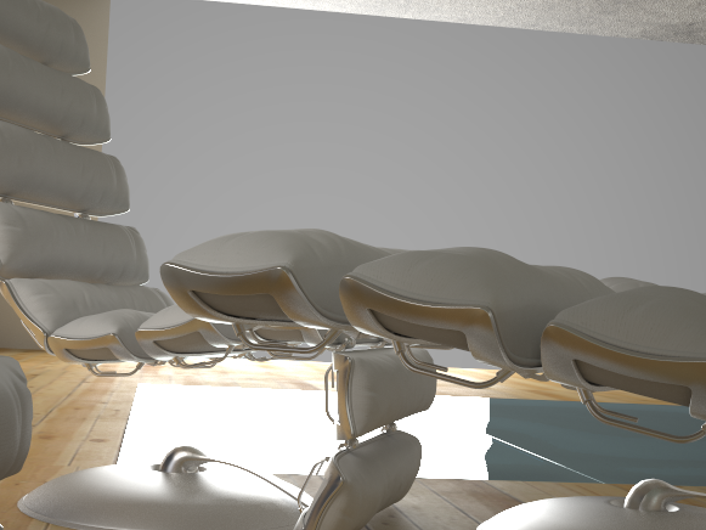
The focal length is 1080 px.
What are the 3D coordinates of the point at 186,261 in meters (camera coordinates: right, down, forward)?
(-0.14, 0.00, 0.88)

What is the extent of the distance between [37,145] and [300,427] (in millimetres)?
1628

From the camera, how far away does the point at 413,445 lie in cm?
203

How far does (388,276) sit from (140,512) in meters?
1.03

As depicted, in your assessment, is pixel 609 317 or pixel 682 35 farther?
pixel 682 35

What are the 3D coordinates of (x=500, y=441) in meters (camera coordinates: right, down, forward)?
(0.43, 0.52, 3.21)

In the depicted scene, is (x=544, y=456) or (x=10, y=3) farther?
(x=544, y=456)

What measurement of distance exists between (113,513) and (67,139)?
2.79 feet

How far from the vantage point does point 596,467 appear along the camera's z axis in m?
2.75

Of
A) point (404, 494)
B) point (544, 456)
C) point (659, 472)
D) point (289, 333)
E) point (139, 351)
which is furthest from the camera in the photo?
point (544, 456)

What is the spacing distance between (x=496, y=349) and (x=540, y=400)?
427 cm

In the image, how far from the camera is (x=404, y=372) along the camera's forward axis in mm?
1756

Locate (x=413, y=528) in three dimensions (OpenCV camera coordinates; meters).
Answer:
(0.10, 0.45, 1.84)

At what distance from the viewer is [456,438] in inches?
127

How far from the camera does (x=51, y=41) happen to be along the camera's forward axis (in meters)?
2.15

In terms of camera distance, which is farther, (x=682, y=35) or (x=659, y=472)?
(x=682, y=35)

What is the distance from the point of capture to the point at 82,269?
198 centimetres

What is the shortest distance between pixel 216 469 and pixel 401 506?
1.20 ft

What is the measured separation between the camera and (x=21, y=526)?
1.67 meters

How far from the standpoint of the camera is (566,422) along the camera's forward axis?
3.94 meters

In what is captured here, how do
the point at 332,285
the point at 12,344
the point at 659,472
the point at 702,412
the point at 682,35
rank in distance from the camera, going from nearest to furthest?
1. the point at 702,412
2. the point at 332,285
3. the point at 659,472
4. the point at 12,344
5. the point at 682,35

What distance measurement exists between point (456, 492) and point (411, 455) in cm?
31

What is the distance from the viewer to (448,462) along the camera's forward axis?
269 cm
